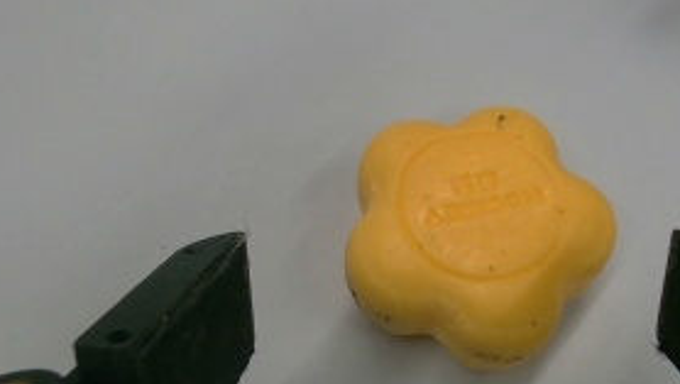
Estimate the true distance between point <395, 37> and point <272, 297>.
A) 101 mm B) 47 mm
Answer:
A) 101 mm
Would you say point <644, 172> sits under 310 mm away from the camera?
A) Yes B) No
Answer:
A) Yes
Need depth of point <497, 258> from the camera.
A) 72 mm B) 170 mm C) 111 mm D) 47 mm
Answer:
C) 111 mm
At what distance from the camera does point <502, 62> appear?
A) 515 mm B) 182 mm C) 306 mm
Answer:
B) 182 mm
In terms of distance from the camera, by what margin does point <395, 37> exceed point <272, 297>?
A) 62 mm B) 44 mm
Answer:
B) 44 mm
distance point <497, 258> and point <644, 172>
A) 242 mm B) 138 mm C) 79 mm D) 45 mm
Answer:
C) 79 mm
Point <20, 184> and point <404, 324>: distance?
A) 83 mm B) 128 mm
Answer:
B) 128 mm
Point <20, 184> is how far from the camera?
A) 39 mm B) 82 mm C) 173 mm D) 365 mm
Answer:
C) 173 mm
